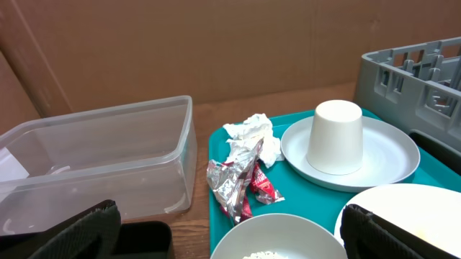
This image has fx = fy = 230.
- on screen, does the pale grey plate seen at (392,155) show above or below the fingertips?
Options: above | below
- above
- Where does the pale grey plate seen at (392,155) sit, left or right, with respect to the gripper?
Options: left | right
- right
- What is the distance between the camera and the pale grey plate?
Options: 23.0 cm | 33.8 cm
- 33.8 cm
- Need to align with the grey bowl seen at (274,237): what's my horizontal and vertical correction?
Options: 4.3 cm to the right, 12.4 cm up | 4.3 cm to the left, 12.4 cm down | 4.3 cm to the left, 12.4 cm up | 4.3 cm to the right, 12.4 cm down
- 4.3 cm to the right, 12.4 cm down
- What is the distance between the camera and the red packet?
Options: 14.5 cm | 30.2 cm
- 30.2 cm
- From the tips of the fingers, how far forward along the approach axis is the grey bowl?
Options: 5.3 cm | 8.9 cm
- 8.9 cm
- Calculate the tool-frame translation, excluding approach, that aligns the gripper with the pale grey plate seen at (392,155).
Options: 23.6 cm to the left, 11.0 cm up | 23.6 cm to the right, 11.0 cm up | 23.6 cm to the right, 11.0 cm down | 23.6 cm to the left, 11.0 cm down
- 23.6 cm to the right, 11.0 cm down
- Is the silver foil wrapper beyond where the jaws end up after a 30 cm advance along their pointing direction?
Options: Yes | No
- No
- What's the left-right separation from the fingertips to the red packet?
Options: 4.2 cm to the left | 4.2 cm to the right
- 4.2 cm to the right
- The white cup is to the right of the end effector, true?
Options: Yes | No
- Yes
